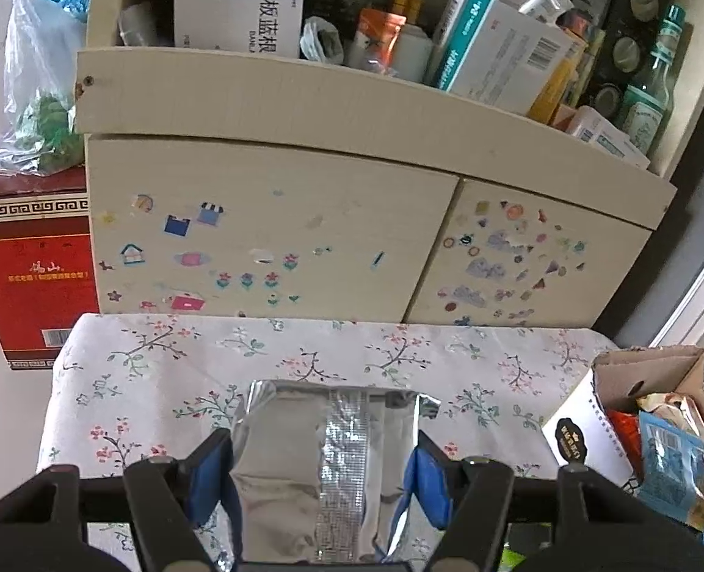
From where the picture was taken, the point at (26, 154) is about 41.2 centimeters away.
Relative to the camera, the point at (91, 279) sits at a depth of 49.5 centimeters.
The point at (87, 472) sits 21.4 centimeters from the camera.
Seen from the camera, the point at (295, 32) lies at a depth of 25.6 centimeters.
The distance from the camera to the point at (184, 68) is 23.2 centimeters.
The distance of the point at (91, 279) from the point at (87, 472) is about 34.7 centimeters.
